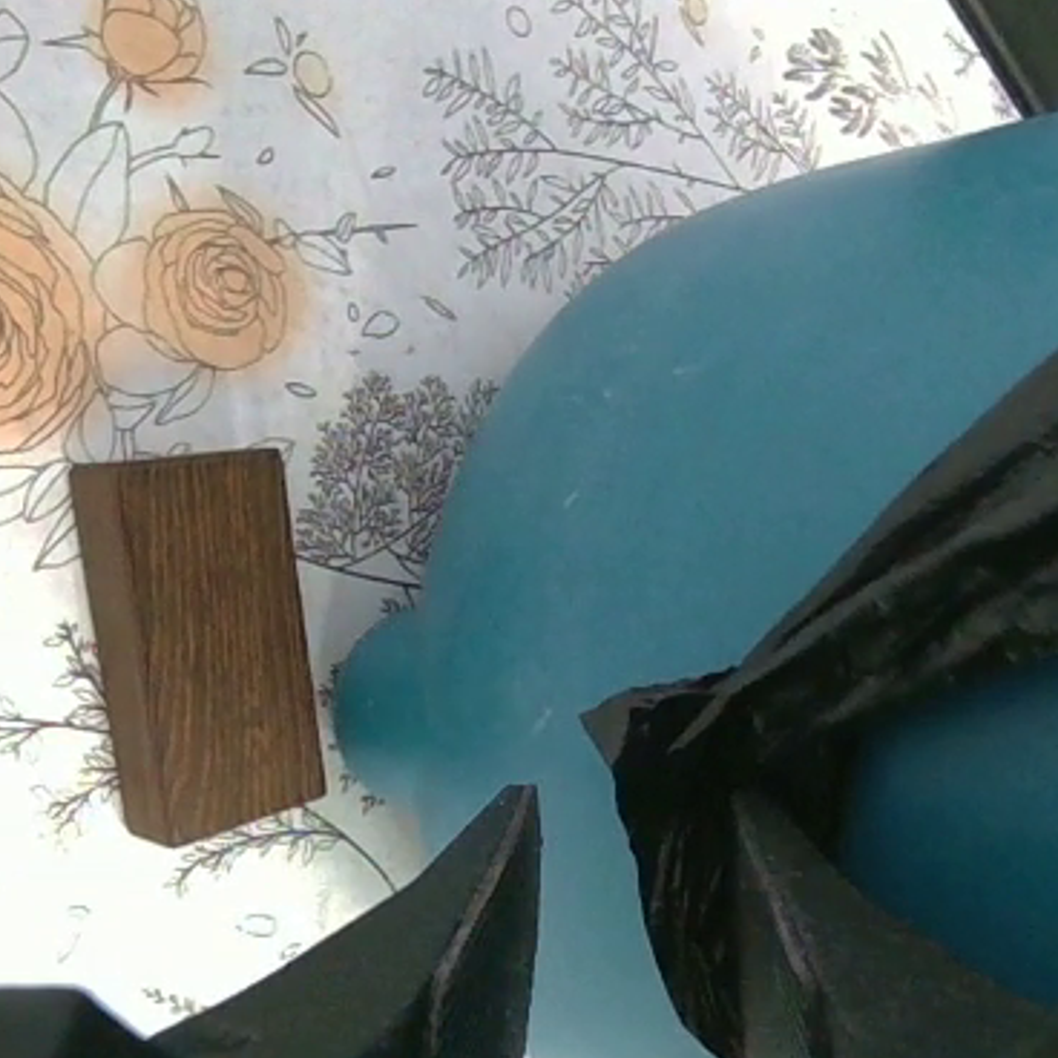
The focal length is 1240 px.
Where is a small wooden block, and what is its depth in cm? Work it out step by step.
Position in the image: (194, 639)
Endpoints: (174, 457), (226, 833)
Size in the image = √((226 − 174)² + (833 − 457)²) = 380 px
Actual size ≈ 6.0 cm
Depth = focal length × actual size ÷ size in the image = 1240 × 6.0 ÷ 380 = 19.6 cm
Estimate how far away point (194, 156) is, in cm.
19.9
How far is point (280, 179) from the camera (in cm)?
21.2
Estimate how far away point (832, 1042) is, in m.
0.073
